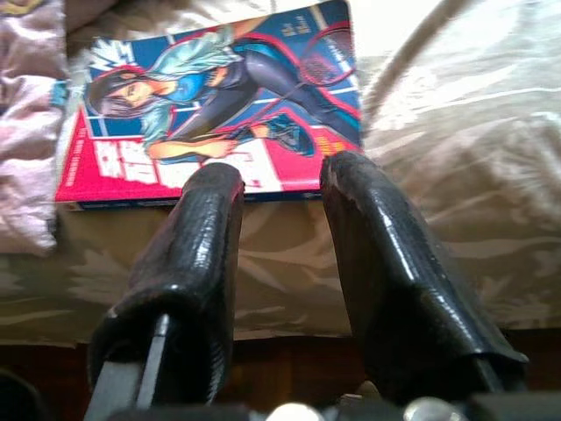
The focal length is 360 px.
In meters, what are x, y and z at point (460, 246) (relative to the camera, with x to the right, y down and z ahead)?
(0.128, 0.026, 0.242)

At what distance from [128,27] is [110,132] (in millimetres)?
135

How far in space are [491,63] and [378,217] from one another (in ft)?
0.83

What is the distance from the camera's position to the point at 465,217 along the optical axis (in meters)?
0.23

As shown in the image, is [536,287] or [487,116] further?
[536,287]

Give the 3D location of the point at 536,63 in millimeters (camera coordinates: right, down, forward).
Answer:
(183, -102, 242)

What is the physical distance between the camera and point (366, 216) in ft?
0.21

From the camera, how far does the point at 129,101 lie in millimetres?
271

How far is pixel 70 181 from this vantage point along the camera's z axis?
0.25 metres

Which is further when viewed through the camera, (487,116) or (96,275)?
(96,275)

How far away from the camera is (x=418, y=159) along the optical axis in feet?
0.75

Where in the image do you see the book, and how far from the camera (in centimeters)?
[219,115], 25.6 centimeters

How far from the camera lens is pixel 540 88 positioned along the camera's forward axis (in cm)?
23.3

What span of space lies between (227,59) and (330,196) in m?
0.22

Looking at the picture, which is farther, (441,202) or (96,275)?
(96,275)

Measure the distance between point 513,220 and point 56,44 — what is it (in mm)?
369

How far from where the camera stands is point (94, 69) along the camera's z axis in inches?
11.23

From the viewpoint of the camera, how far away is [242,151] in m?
0.24
